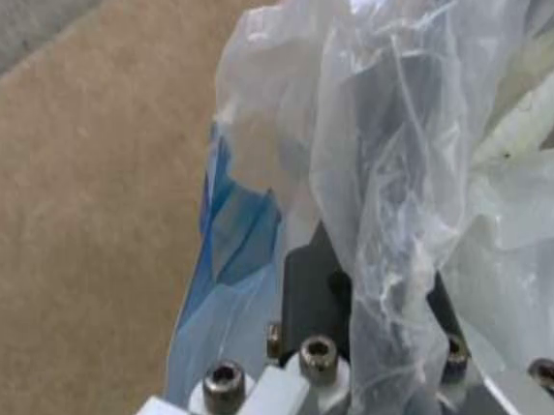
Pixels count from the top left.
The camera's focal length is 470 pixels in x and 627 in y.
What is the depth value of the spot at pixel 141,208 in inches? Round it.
20 inches.
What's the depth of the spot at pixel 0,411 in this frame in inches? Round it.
15 inches.
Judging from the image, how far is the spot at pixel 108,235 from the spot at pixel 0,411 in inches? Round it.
6 inches.
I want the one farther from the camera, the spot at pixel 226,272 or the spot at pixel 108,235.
The spot at pixel 108,235.
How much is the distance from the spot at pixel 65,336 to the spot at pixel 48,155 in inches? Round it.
6 inches.
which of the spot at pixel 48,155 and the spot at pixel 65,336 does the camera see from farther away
The spot at pixel 48,155.
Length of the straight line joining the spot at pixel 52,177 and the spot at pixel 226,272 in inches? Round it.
15 inches.
